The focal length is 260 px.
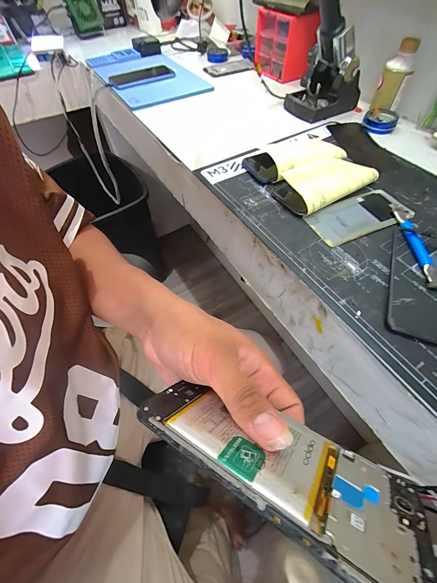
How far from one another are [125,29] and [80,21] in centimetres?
15.1

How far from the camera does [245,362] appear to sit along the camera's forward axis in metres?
0.187

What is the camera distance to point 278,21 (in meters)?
0.548

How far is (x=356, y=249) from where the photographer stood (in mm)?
341

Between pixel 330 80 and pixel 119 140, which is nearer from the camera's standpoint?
pixel 330 80

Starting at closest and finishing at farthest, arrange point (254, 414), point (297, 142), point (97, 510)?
point (254, 414) → point (97, 510) → point (297, 142)

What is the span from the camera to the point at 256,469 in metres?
0.129

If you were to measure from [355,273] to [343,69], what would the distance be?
0.452m

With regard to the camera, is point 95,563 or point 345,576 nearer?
point 345,576

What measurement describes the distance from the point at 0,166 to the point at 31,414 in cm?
18.3

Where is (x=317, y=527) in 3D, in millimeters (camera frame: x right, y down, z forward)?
(42, 100, 109)

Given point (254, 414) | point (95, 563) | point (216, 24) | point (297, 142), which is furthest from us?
point (216, 24)

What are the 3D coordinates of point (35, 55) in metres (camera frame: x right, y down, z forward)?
(-0.489, -0.632, 0.689)

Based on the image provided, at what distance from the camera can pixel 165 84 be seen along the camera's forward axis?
648 mm

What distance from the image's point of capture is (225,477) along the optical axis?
0.125m

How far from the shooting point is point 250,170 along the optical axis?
0.435m

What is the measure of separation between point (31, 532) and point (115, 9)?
4.227 feet

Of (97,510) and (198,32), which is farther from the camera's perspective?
(198,32)

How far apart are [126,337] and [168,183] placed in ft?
1.146

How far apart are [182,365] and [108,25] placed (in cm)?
126.3

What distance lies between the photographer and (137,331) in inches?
9.04

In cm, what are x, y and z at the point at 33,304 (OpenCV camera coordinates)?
(-14.2, 1.0, 19.7)

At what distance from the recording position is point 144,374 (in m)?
0.427
